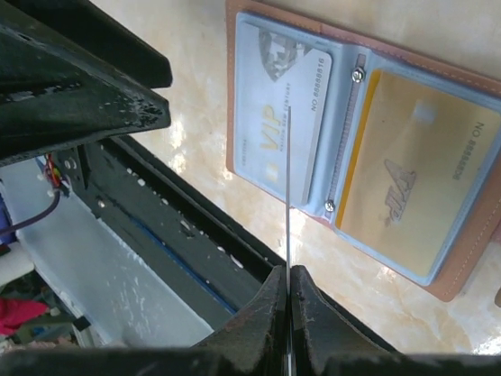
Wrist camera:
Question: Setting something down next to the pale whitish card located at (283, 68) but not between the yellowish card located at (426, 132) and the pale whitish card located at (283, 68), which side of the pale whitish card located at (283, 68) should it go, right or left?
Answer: left

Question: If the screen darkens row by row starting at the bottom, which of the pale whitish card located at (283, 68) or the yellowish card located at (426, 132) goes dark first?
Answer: the yellowish card

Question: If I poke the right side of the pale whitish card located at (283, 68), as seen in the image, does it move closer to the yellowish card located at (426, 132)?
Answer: no

